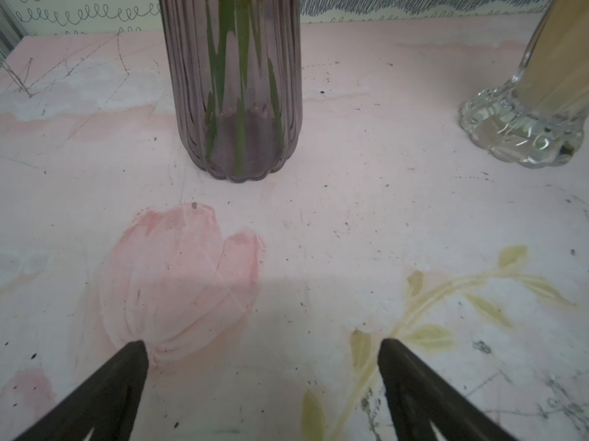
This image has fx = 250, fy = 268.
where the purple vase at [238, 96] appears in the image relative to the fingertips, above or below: above
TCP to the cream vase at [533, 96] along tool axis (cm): 15
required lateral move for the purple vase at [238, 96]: left
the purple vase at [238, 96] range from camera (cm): 15
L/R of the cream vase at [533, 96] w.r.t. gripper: right
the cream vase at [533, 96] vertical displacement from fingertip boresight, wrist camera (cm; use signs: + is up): +8
